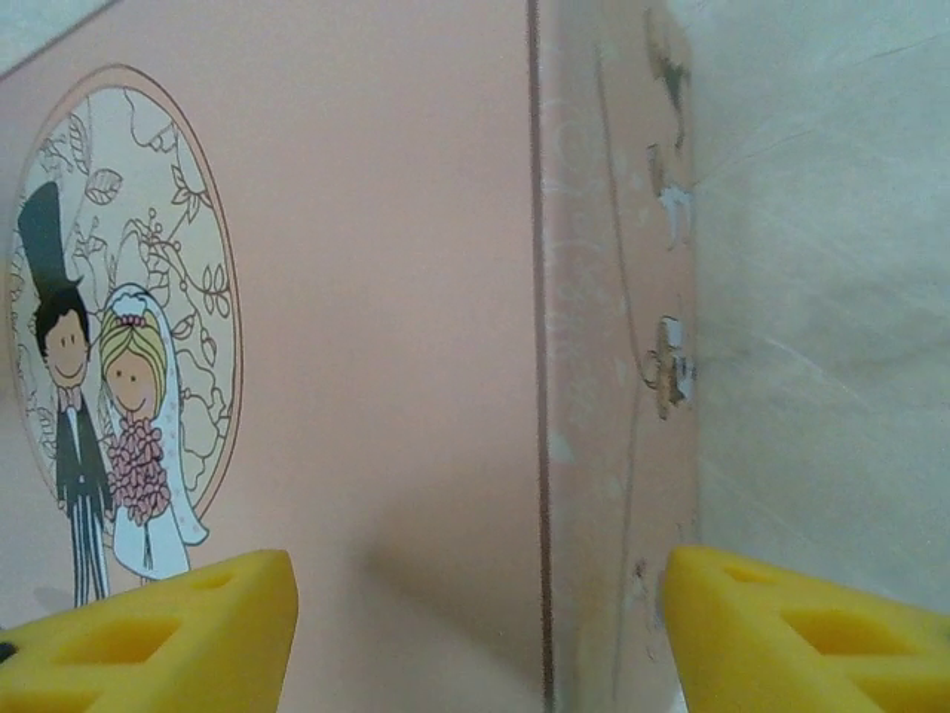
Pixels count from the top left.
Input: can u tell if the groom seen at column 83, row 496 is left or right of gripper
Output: Left
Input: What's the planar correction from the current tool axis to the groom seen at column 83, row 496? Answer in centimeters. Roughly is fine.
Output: Left 11 cm / down 3 cm
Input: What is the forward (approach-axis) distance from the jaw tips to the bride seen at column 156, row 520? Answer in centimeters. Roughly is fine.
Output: 4 cm
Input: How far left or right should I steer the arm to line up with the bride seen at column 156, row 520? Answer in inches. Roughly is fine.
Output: Left 3 in
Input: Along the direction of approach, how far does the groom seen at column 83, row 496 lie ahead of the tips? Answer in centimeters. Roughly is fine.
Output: 6 cm
